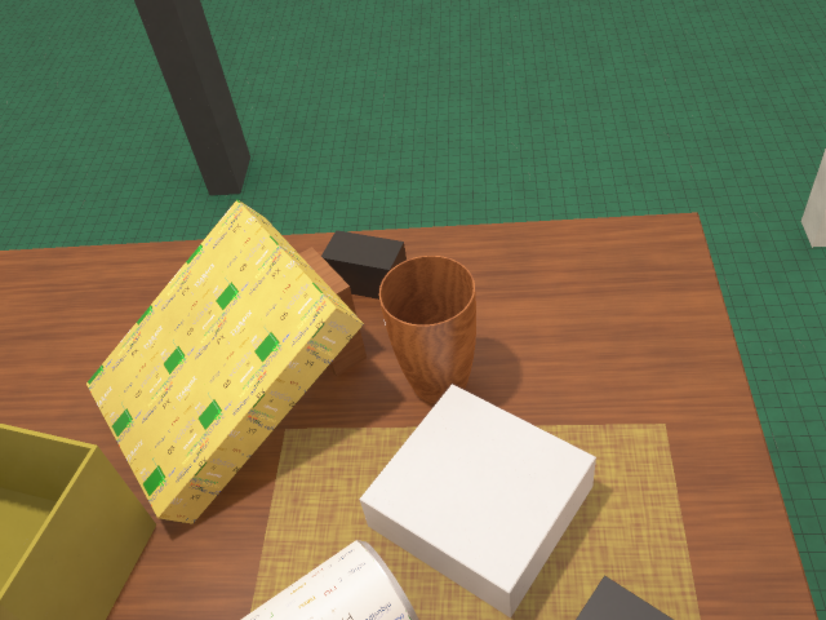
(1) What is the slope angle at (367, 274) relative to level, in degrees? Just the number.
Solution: 90
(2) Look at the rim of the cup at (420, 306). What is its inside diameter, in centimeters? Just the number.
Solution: 7
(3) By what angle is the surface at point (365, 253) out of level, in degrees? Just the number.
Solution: 0
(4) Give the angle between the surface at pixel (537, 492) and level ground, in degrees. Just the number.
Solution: 0
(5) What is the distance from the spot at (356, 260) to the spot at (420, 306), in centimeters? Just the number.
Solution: 10
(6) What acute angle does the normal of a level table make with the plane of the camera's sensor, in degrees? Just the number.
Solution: 48
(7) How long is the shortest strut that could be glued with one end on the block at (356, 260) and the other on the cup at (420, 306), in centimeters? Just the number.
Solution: 7
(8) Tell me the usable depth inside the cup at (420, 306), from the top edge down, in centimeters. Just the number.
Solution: 11
